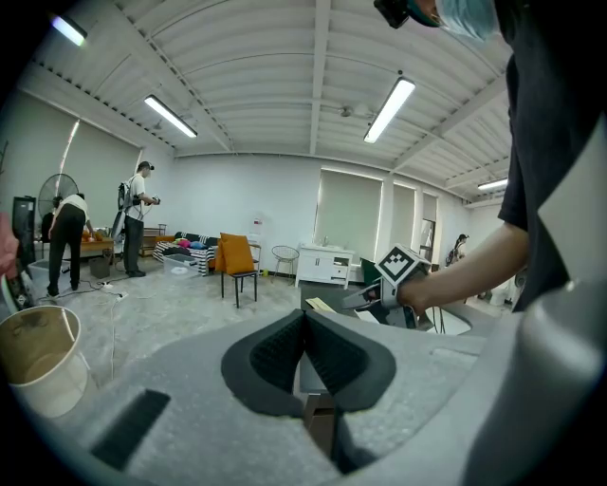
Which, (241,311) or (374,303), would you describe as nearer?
(374,303)

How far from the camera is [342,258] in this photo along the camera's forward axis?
8.585 ft

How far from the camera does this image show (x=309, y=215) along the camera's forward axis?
305.2 centimetres

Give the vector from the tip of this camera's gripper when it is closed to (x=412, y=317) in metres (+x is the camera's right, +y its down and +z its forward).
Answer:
(0.184, 0.082, 0.090)

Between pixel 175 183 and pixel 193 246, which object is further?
pixel 175 183

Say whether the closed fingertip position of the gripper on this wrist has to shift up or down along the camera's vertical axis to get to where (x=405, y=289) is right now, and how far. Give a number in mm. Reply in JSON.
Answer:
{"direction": "down", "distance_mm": 30}

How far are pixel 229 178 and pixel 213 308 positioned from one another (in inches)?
111.67

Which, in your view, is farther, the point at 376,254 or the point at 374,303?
the point at 376,254

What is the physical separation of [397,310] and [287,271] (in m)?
2.898

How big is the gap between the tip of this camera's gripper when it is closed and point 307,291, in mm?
500

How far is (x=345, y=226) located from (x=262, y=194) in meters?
1.995

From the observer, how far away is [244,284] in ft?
7.710

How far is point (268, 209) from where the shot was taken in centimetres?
302.2

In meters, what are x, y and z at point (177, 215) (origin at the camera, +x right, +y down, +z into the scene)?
(-3.250, -0.652, 2.977)

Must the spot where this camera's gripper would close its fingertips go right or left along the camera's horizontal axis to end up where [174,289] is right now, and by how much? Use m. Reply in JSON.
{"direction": "left", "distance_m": 1.868}

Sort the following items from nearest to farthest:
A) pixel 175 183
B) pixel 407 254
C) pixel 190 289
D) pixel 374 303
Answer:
pixel 407 254 < pixel 374 303 < pixel 190 289 < pixel 175 183

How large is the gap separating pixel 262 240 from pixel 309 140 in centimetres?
234.4

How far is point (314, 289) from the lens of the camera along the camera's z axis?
61.5 cm

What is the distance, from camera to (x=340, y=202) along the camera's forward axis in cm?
312.0

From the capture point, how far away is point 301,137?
2.526m

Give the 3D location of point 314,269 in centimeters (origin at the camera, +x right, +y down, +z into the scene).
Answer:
(19.7, 51.2, 257.5)

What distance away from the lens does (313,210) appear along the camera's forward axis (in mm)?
3052

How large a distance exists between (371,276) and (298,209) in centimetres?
203.9

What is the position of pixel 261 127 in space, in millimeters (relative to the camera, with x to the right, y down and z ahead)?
(-816, -2195, 2283)

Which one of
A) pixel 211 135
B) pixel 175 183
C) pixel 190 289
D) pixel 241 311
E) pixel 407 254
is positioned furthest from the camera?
pixel 175 183

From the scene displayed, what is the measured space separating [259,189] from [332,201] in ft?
5.431

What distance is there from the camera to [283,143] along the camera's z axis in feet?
9.206
